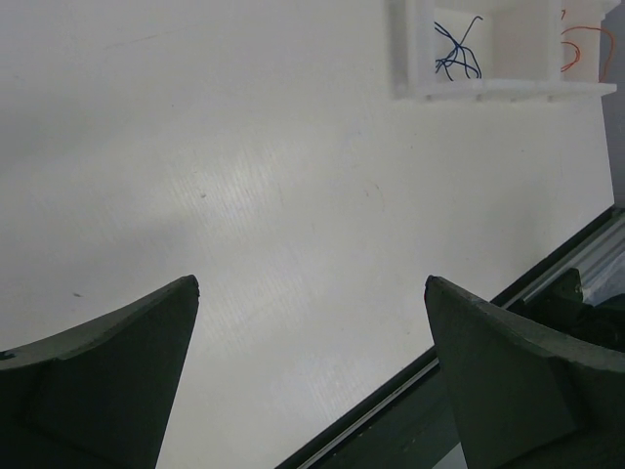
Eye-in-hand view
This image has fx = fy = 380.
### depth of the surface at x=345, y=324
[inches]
17.6 inches

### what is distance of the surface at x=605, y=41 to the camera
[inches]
25.2 inches

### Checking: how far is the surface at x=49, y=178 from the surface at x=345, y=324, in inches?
12.7 inches

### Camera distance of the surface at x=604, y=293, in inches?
28.1 inches

